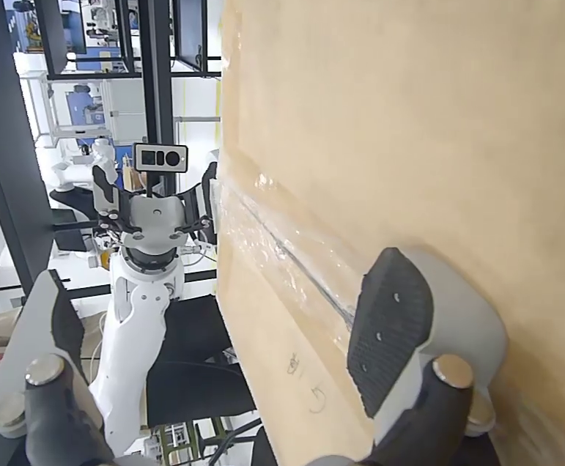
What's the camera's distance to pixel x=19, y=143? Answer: About 0.704m.
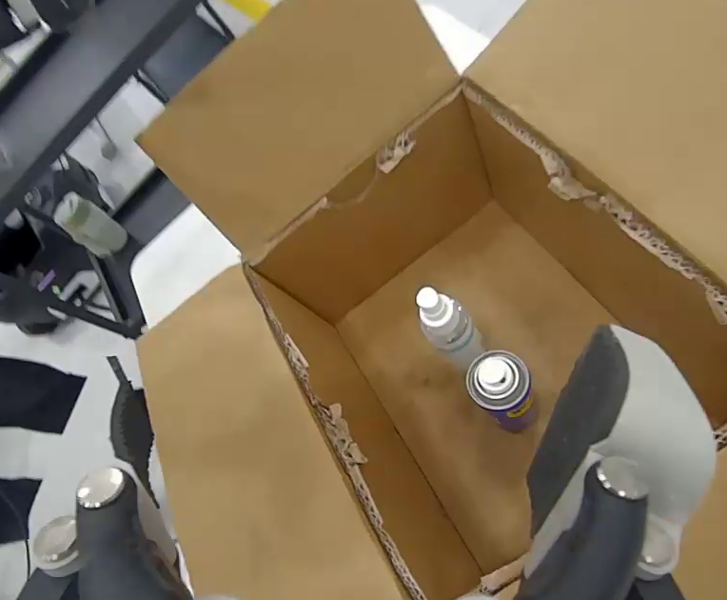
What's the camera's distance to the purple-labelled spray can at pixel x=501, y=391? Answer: About 0.313m.
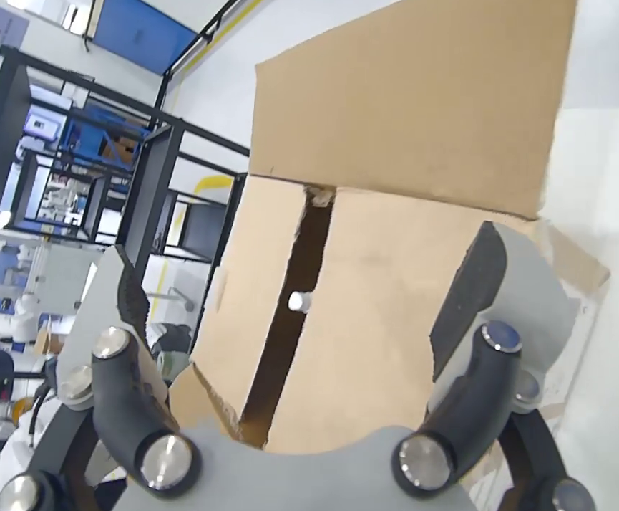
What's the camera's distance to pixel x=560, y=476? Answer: About 0.068m.
